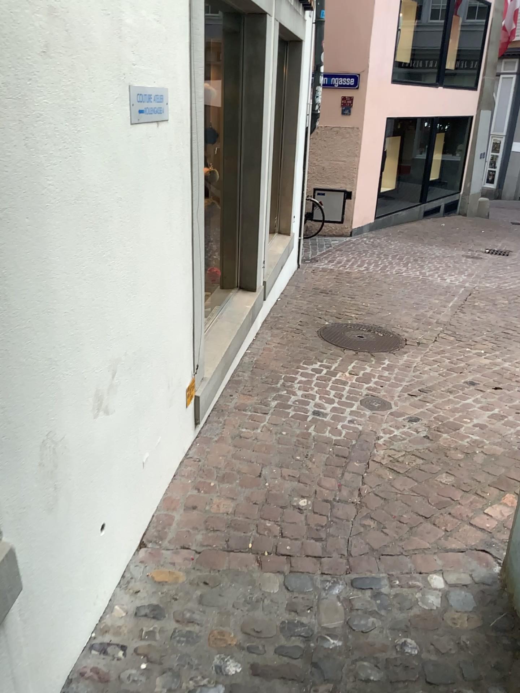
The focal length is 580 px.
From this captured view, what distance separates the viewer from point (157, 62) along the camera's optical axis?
1955 millimetres

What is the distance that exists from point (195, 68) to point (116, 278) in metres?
1.03

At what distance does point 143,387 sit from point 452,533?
1.40 m

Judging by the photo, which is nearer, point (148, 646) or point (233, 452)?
point (148, 646)

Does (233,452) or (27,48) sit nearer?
(27,48)

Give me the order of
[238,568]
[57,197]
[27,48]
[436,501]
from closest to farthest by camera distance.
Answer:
1. [27,48]
2. [57,197]
3. [238,568]
4. [436,501]

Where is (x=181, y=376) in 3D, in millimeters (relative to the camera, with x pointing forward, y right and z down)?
(2732, -368, 177)

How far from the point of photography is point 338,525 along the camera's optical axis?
2.44 m

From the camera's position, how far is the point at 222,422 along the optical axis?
3.20 meters

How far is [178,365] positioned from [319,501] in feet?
2.92

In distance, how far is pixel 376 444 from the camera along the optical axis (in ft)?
10.2

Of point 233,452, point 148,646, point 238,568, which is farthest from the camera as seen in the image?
point 233,452

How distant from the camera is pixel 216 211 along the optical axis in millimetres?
4406

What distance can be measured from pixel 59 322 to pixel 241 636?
1176 millimetres

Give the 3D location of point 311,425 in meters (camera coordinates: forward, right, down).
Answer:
(3.27, 0.30, 0.49)

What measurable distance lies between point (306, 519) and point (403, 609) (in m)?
0.58

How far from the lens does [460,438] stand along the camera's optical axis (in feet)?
10.3

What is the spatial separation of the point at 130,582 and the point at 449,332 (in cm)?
372

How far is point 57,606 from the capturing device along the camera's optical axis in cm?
159

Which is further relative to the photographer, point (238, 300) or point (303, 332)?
point (303, 332)

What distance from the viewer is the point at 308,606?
6.57 ft

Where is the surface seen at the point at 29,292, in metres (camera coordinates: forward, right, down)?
(1.26, -0.50, -0.10)

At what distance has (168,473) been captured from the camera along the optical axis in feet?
8.53
